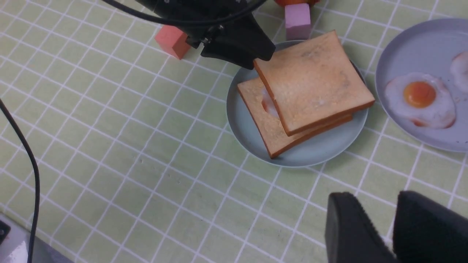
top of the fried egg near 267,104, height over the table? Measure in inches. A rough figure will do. It reaches 1 inch.
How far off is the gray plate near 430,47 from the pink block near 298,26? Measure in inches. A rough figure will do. Close to 7 inches.
